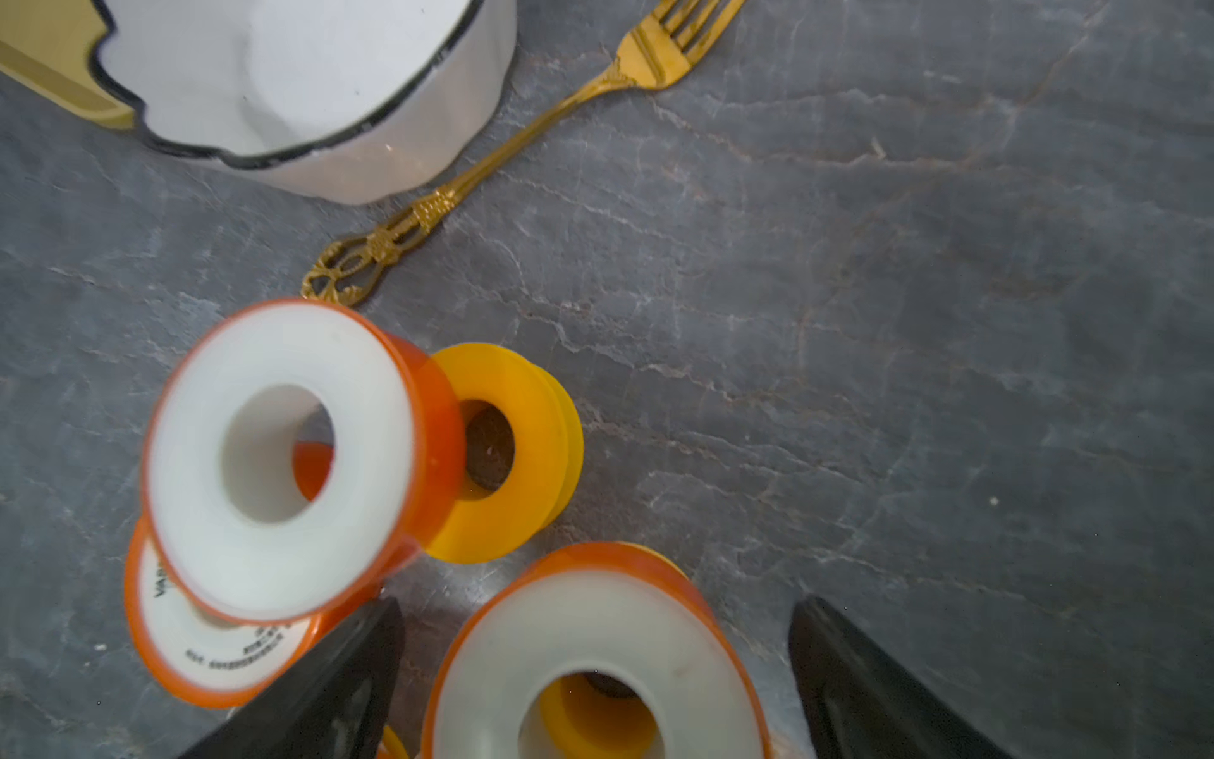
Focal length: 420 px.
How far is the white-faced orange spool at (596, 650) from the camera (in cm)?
9.3
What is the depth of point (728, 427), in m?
0.14
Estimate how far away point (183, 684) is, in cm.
12.7
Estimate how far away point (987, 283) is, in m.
0.13
